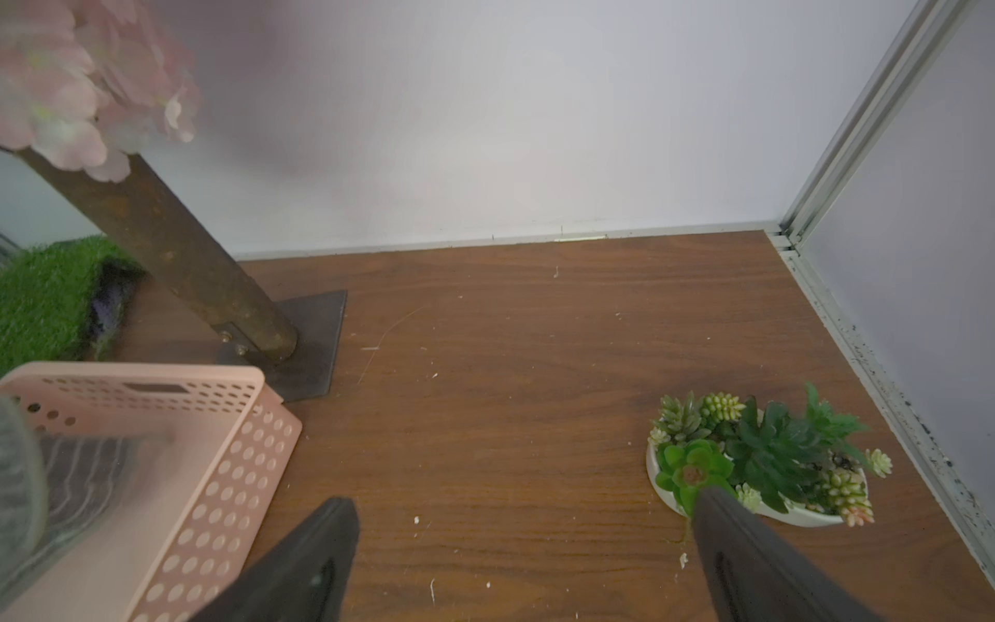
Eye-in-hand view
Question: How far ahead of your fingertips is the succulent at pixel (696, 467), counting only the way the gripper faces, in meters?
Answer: 0.117 meters forward.

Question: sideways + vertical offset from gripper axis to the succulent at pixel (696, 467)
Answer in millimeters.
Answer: It's 135 millimeters right and 117 millimeters down.

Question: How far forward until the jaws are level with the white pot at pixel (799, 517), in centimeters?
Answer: About 10.6 centimeters, forward only.

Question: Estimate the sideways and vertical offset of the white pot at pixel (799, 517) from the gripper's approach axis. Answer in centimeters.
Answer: It's 21.4 centimeters right and 15.2 centimeters down.

